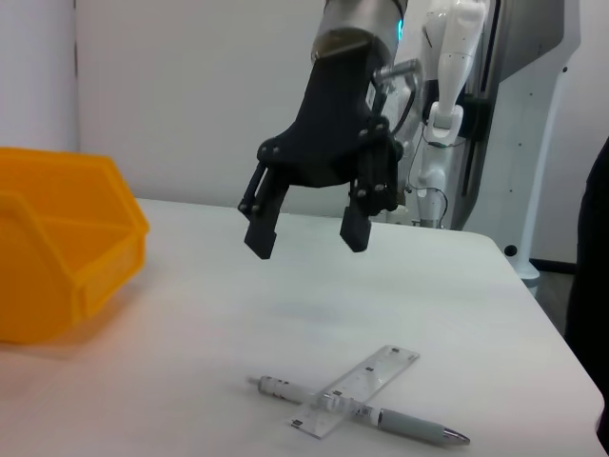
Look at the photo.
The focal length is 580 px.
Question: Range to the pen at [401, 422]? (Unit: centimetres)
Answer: 36.6 centimetres

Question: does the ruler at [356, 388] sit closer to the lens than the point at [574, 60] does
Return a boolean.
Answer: True

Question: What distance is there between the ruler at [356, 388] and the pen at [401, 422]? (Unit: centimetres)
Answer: 5.3 centimetres

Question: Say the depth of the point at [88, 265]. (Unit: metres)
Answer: 0.424 metres

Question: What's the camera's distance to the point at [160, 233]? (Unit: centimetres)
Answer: 70.3 centimetres

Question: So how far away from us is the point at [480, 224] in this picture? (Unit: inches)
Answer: 82.4 inches

